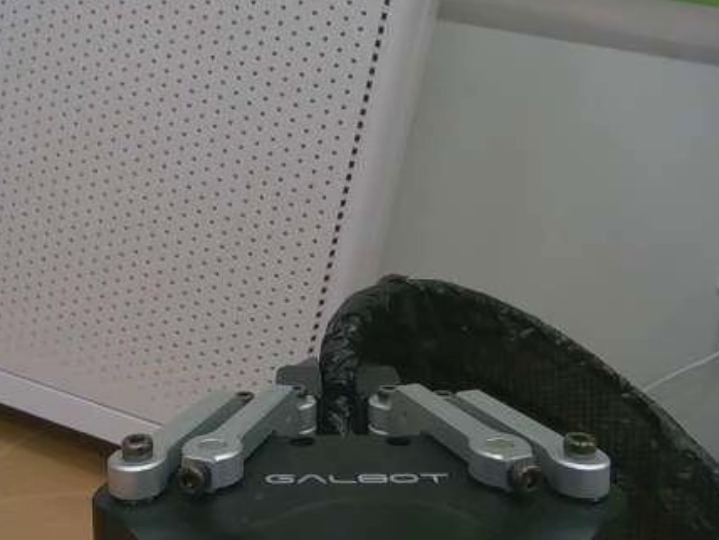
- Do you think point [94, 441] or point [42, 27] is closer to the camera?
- Comparing point [94, 441] and point [42, 27], the smaller distance from the camera belongs to point [42, 27].
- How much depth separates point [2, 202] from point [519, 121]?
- Point [519, 121] sits deeper in the scene than point [2, 202], by 14 inches.
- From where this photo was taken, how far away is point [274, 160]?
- The distance between the lens and point [274, 160] is 28 inches.
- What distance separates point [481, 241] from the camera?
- The camera sees point [481, 241] at a depth of 46 inches.
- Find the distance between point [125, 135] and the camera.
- Along the camera's viewing axis, point [125, 135] is 29 inches out.
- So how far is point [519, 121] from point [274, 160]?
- The actual distance between point [519, 121] and point [274, 160] is close to 22 inches.
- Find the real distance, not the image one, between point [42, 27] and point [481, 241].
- The direct distance between point [42, 27] and point [481, 241] works out to 30 inches.
